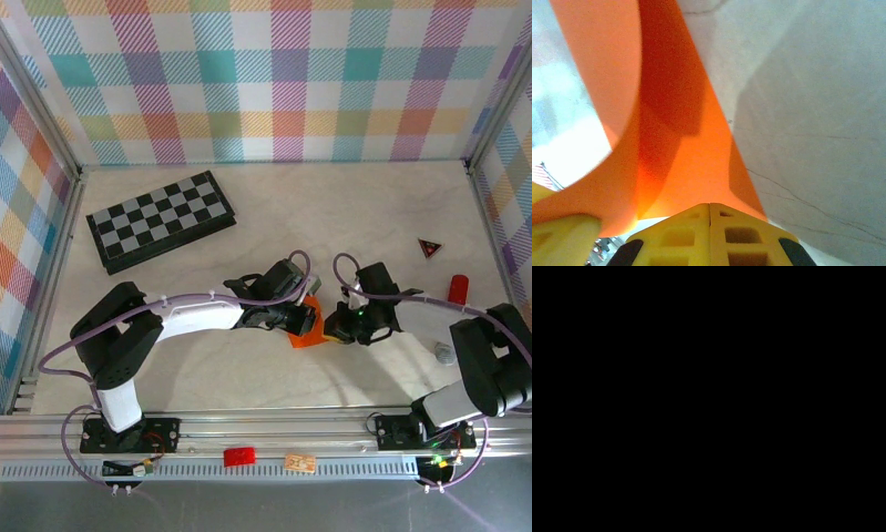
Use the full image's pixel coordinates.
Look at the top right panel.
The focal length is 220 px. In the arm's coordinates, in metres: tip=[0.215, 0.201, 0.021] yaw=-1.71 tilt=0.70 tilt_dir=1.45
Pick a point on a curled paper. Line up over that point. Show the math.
Curled paper: pixel (682, 144)
Spot straight below the gripper: (726, 200)
Error right in the image ≈ -0.026 m
Error up in the image ≈ 0.021 m
Image right, in the arm's axes = (cos(yaw), sin(yaw)) = (cos(-1.71), sin(-1.71)) = (-0.139, -0.990)
Image up, in the arm's axes = (-sin(yaw), cos(yaw)) = (0.990, -0.139)
Move = error right * image right + error up * image up = -0.026 * (-0.139, -0.990) + 0.021 * (0.990, -0.139) = (0.024, 0.023) m
New position = tip + move = (0.215, 0.201) + (0.024, 0.023) = (0.239, 0.224) m
Distance to move = sqrt(0.024^2 + 0.023^2) = 0.033 m
Lined up to begin with (within 0.02 m)? 0.033 >= 0.02, so no
